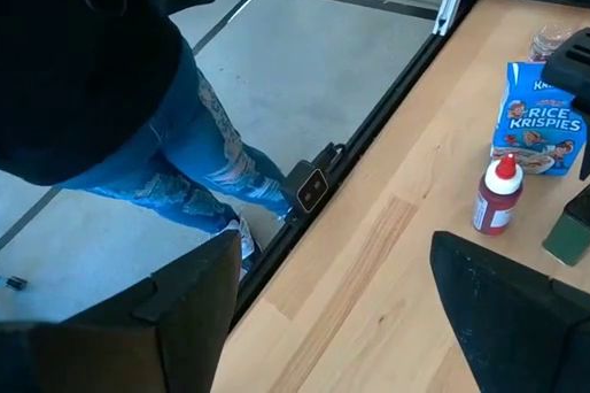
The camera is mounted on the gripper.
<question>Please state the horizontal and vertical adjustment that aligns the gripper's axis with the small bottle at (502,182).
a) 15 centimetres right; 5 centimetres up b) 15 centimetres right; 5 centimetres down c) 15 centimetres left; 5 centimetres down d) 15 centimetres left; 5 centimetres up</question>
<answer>b)</answer>
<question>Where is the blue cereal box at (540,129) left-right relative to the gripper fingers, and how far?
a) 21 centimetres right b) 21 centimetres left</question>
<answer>a)</answer>
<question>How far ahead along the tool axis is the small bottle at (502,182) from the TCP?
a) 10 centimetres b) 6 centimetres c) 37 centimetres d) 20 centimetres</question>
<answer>d)</answer>
